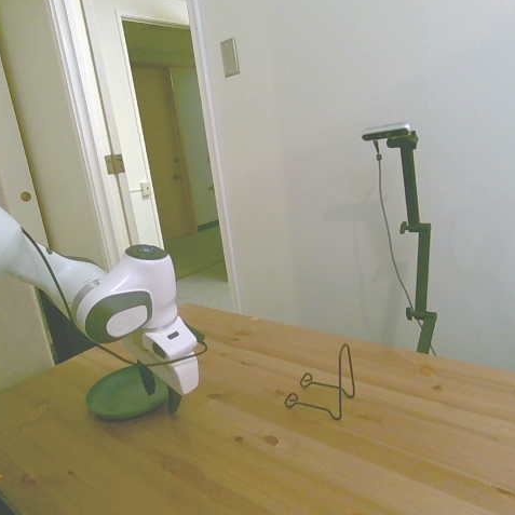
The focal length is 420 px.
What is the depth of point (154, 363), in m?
0.782
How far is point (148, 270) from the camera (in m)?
0.670
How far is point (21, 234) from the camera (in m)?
0.524
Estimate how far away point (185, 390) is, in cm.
73.7
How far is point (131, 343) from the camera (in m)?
0.828
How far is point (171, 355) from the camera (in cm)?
70.5
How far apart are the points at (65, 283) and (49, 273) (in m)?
0.029
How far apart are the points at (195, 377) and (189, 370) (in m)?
0.024
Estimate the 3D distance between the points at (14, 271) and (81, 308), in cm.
10.9
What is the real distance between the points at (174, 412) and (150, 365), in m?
0.111
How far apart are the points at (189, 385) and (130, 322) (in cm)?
17.2
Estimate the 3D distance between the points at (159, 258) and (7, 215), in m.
0.232
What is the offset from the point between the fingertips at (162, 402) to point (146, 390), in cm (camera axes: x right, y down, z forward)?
-3.6, -2.1, 1.0
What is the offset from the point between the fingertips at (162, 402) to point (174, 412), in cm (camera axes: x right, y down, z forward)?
3.1, 0.9, -3.6
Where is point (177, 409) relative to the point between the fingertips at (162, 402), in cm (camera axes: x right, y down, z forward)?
3.6, 0.4, -3.3
